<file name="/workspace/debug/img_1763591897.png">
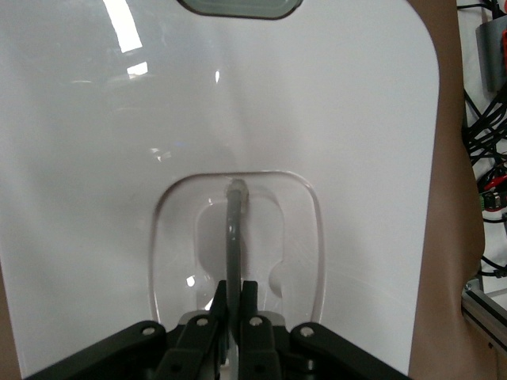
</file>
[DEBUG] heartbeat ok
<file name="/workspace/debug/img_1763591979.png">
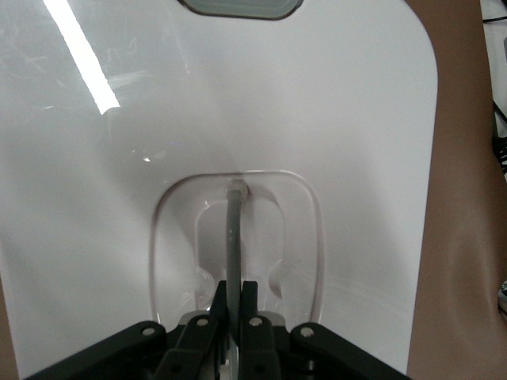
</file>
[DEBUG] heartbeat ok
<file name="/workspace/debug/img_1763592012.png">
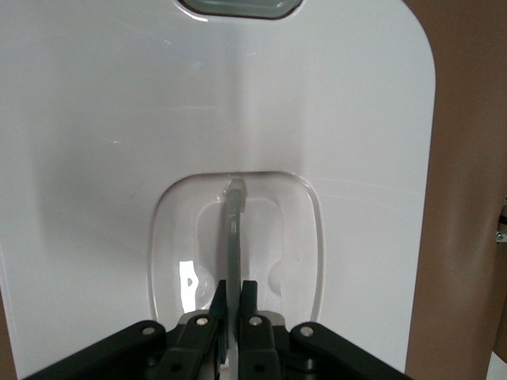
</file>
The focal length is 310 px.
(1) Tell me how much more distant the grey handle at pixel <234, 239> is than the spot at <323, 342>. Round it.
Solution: Roughly 2 cm
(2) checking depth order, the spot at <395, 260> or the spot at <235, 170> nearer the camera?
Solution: The spot at <235, 170>
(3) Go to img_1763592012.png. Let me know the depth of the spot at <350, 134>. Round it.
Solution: Roughly 20 cm
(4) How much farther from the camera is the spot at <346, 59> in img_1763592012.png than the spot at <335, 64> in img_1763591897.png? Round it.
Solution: 3 cm
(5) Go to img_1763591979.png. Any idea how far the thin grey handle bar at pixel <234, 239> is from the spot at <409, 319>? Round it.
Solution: Roughly 13 cm
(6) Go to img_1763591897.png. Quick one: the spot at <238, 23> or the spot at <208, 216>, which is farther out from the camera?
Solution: The spot at <208, 216>
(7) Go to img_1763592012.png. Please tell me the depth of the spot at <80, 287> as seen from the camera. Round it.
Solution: Roughly 16 cm
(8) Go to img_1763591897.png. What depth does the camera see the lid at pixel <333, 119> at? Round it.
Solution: Roughly 16 cm
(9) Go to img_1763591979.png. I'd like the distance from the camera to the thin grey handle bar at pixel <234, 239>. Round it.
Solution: Roughly 13 cm
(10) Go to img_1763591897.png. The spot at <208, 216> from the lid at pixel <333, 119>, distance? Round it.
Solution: Roughly 9 cm
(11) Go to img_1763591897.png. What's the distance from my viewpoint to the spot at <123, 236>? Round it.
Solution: Roughly 18 cm
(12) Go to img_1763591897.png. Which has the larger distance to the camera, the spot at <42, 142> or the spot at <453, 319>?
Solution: The spot at <453, 319>
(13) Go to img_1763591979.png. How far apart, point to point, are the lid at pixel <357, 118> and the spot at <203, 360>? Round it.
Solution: Roughly 13 cm
